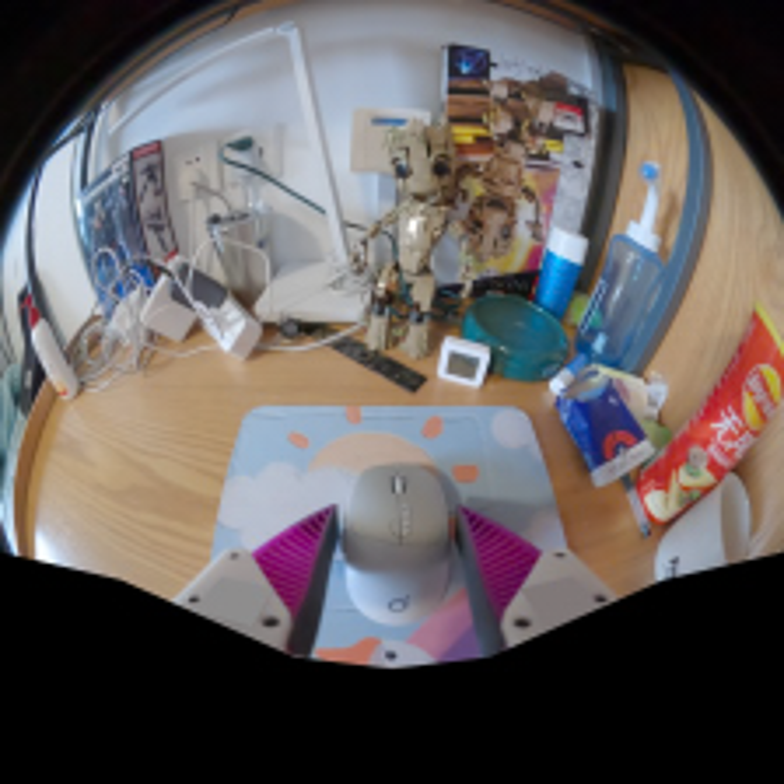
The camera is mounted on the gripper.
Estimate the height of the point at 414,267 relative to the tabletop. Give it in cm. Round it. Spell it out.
Eight centimetres

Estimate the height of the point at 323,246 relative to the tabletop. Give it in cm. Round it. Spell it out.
Five centimetres

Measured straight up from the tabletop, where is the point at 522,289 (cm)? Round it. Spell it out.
Three centimetres

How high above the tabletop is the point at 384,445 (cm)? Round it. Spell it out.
Zero centimetres

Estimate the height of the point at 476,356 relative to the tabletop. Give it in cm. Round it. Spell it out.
Four centimetres

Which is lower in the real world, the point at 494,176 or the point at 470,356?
The point at 470,356

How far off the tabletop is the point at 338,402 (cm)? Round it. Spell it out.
Zero centimetres

